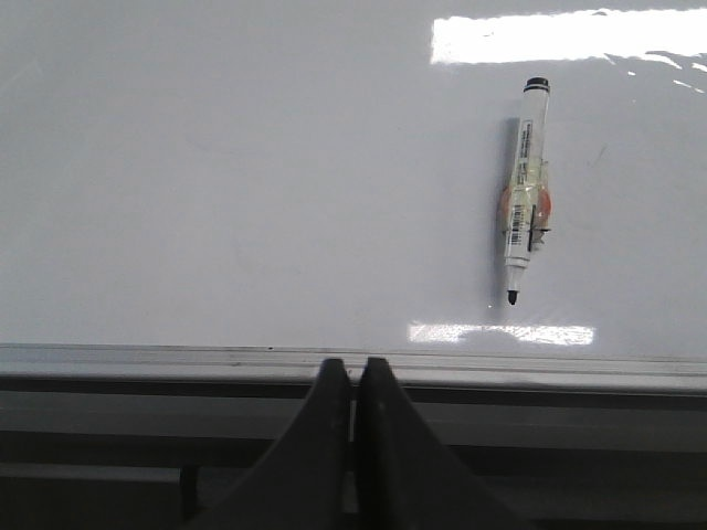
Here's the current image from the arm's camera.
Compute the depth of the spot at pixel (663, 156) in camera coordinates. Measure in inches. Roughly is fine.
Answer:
14 inches
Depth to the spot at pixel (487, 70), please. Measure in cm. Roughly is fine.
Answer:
37 centimetres
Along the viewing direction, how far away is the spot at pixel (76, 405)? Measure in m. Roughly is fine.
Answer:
0.33 metres
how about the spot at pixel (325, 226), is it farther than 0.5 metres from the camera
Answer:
no
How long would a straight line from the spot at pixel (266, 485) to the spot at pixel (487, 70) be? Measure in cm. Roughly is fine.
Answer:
35 centimetres
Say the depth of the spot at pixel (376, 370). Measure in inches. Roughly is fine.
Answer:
4 inches
